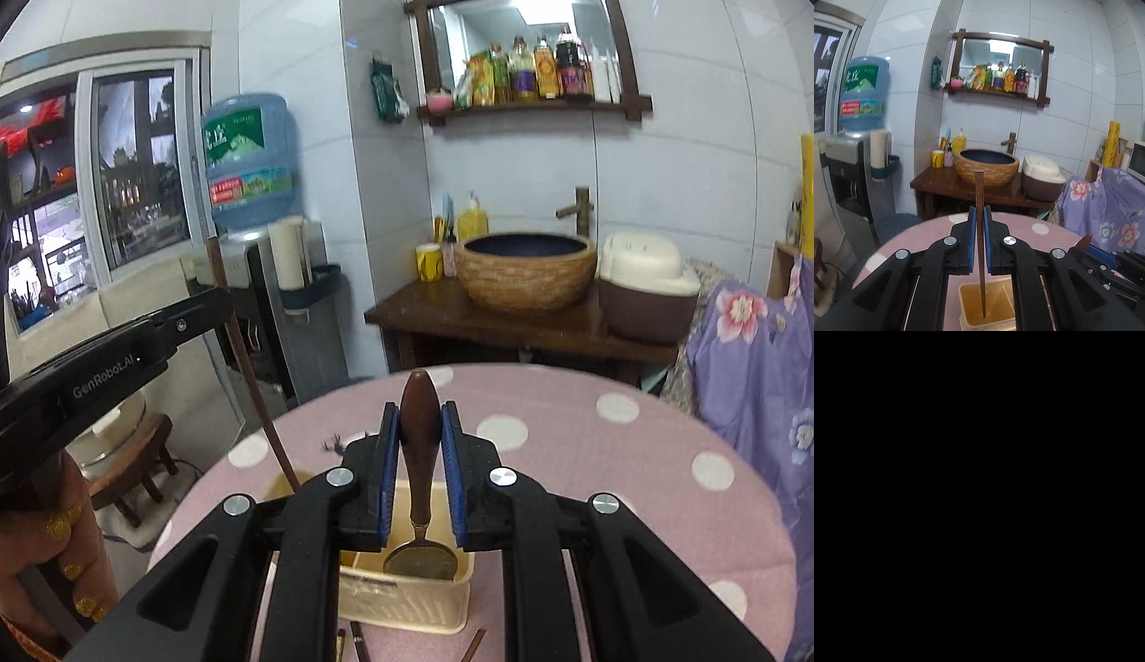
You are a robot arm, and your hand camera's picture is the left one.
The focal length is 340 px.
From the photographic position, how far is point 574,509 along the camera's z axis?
0.07 meters

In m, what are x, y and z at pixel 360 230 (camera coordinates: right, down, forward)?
(-0.130, -0.273, 0.894)

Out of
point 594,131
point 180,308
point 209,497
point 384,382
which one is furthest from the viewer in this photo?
point 594,131

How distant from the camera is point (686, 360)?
20.78 inches

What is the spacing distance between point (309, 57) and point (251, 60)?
0.32m

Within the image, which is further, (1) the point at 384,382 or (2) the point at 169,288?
(2) the point at 169,288

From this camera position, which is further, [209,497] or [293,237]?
[293,237]

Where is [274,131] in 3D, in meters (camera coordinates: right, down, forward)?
(-0.364, -0.537, 0.756)

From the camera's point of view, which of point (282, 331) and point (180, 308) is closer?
point (180, 308)

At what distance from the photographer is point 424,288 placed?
1042 millimetres

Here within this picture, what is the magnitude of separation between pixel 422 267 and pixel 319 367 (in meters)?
0.46

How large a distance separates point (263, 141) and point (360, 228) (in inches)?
14.44

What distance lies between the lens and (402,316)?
0.87 m

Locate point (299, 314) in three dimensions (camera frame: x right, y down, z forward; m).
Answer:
(-0.286, -0.043, 0.869)

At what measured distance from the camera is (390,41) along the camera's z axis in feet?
2.66

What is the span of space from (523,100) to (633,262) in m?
0.62

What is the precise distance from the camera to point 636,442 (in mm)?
365

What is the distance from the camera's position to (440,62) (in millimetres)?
913

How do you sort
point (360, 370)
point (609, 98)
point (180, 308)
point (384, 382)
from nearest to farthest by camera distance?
point (180, 308) → point (384, 382) → point (609, 98) → point (360, 370)

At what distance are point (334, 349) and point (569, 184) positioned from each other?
36.52 inches

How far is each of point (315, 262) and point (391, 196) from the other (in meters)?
0.30

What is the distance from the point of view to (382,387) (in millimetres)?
584

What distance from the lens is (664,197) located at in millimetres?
757
